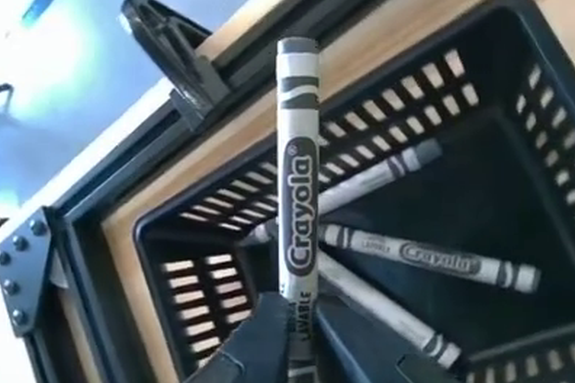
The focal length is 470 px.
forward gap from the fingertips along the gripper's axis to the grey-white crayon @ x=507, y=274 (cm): 5
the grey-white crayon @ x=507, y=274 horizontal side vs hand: right
